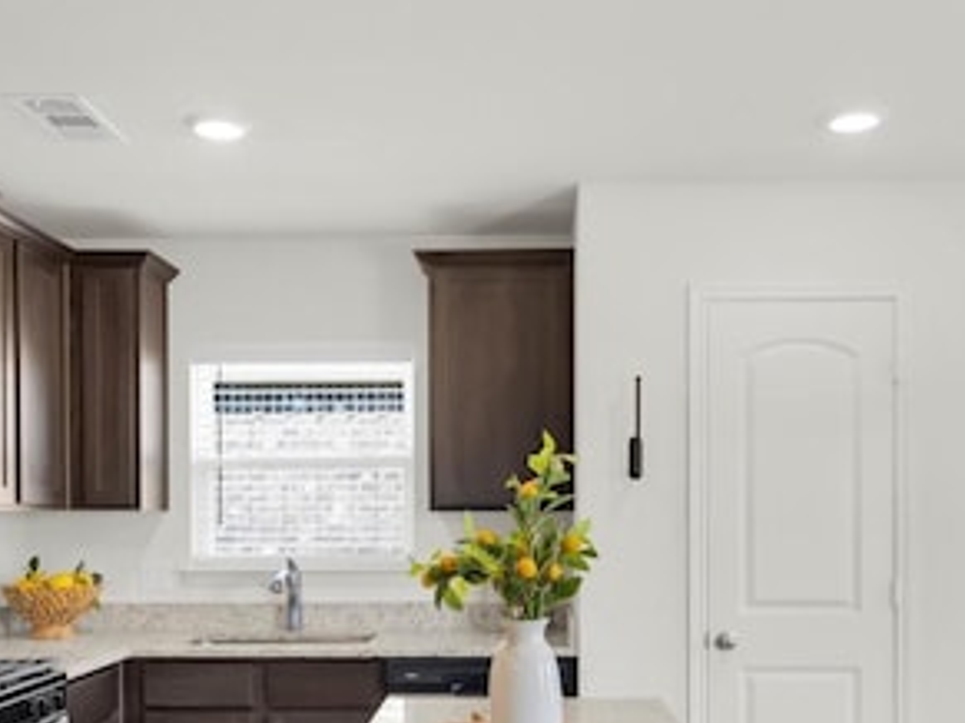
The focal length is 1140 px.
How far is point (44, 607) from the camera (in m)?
4.289
